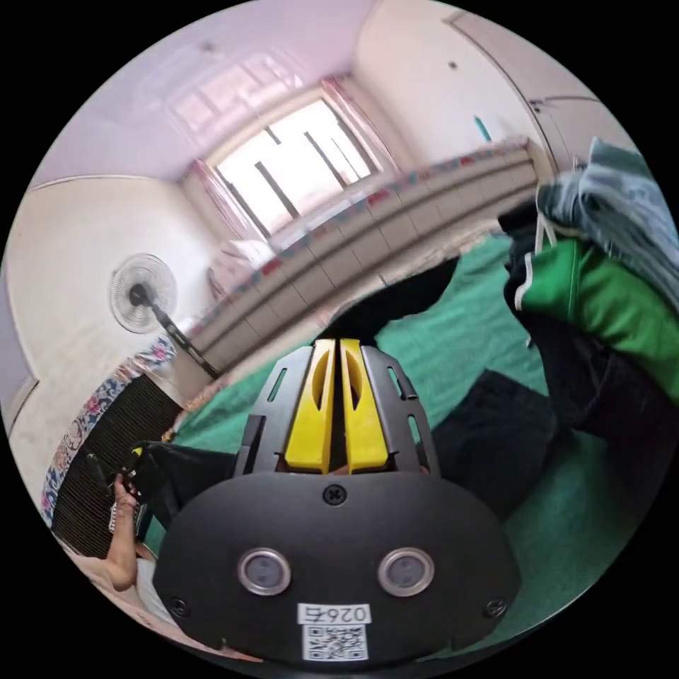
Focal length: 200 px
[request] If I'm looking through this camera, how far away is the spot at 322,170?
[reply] 3.07 m
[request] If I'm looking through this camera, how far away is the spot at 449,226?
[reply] 1.52 m
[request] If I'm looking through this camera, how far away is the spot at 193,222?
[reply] 2.83 m
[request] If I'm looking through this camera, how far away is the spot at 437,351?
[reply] 0.48 m
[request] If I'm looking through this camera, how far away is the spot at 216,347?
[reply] 1.93 m
